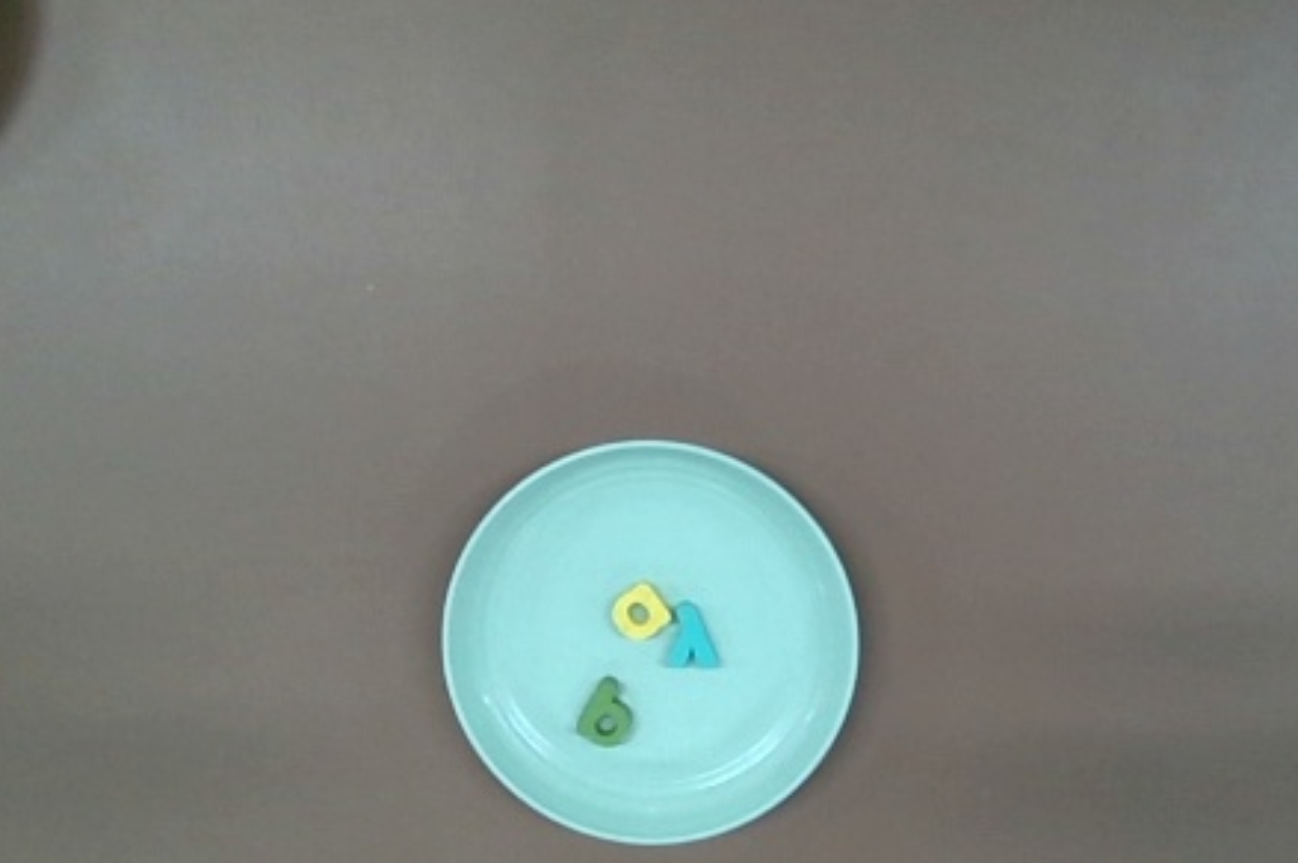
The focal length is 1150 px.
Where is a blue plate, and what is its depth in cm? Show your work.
Location: (687, 521)
Endpoints: (444, 642), (855, 642)
Size in pixels = 855 - 444 = 411 px
Actual size ≈ 19.7 cm
Distance = focal length * actual size / size in pixels = 1150 * 19.7 / 411 = 55.1 cm
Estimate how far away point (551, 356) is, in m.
0.549
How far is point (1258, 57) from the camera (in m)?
0.518
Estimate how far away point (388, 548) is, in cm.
56.7
